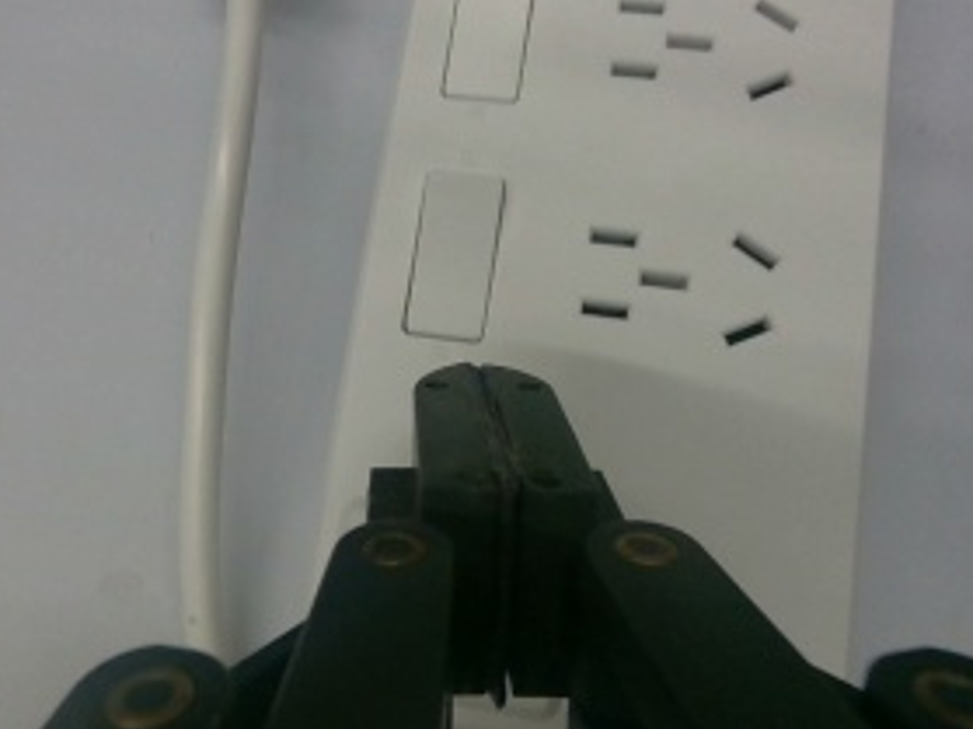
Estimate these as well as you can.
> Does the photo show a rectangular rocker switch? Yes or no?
Yes
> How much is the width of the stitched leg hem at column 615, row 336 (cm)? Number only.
No stitched leg hem visible
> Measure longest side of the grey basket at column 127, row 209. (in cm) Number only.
No grey basket in this image
